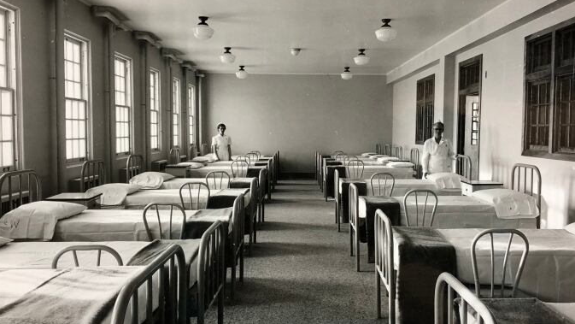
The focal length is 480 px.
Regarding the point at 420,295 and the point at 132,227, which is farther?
the point at 132,227

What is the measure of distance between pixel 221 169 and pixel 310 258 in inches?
154

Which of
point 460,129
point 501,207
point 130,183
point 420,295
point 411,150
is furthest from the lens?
point 411,150

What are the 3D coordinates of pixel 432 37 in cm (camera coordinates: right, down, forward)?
(263, -226, 859)

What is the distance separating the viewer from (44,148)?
5.54m

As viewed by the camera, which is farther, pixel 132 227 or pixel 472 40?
pixel 472 40

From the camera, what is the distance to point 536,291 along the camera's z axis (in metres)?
3.00

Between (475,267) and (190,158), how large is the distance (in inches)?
398

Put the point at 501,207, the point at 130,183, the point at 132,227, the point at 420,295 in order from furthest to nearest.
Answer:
1. the point at 130,183
2. the point at 501,207
3. the point at 132,227
4. the point at 420,295

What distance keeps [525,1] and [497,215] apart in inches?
110

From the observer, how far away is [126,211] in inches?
181

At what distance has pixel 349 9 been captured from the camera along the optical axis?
22.0ft

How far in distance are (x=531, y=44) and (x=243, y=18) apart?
4054mm

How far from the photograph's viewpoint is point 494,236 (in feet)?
11.5

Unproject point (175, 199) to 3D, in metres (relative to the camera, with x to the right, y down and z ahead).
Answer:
(-1.30, 0.44, 5.61)

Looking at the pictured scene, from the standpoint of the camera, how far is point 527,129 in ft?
20.2

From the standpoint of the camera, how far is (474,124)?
27.7 ft

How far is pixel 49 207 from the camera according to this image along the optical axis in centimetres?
412

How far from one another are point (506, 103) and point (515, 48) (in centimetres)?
77

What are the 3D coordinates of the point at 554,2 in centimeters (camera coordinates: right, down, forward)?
(291, -175, 516)

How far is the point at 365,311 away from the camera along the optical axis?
3672 mm

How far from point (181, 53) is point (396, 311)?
9.02 metres

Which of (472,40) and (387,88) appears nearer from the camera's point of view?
(472,40)
